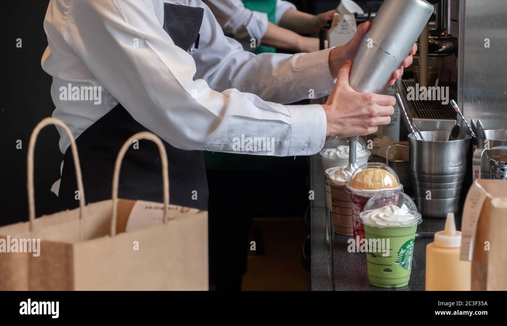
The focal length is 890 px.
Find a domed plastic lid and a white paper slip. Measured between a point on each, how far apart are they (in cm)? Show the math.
Domed plastic lid: pixel (390, 210), depth ≈ 149.1 cm
White paper slip: pixel (471, 219), depth ≈ 110.8 cm
Difference across the image ≈ 4.3 cm
Depth difference = 149.1 - 110.8 = 38.3 cm
Straight-line distance = √(difference across the image² + depth difference²) = √(4.3² + 38.3²) = 38.5 cm
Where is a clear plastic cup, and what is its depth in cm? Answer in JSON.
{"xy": [390, 239], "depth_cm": 145.8}
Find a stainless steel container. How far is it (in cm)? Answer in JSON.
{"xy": [437, 172], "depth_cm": 173.7}
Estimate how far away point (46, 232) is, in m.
1.086
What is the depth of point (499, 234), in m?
1.094
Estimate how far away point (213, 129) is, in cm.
147.9
